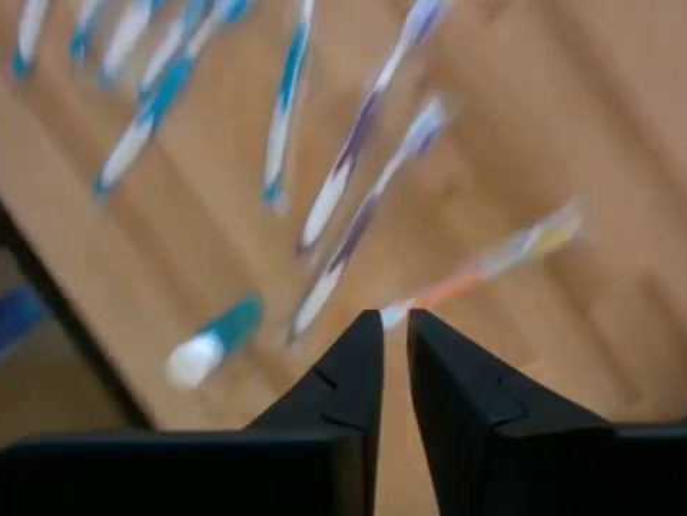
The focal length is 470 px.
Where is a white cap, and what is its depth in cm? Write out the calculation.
Location: (196, 357)
Edges: (179, 345), (208, 374)
Apparent size = sqrt((208 - 179)**2 + (374 - 345)**2) = 41 px
Actual size ~ 2.4 cm
Distance = focal length * actual size / apparent size = 470 * 2.4 / 41 = 27.5 cm
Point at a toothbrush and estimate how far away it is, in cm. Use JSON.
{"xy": [324, 208], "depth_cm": 33.0}
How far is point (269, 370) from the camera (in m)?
0.367
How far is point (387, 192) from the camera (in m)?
0.320
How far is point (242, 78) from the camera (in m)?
0.320
